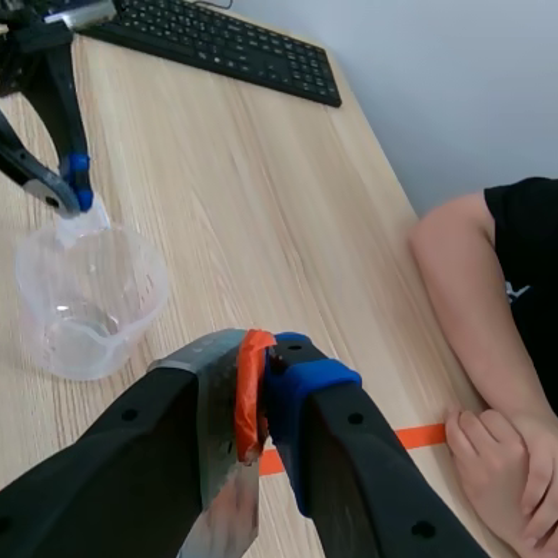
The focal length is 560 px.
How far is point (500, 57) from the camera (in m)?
0.783
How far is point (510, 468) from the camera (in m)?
0.489
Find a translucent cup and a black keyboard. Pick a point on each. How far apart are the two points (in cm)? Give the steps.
Translucent cup: pixel (93, 278), depth ≈ 43.6 cm
Black keyboard: pixel (182, 32), depth ≈ 68.5 cm
Gap in the image plane ≈ 33.2 cm
Depth gap = 68.5 - 43.6 = 24.9 cm
Total distance = √(gap in the image plane² + depth gap²) = √(33.2² + 24.9²) = 41.5 cm
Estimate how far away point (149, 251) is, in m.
0.387
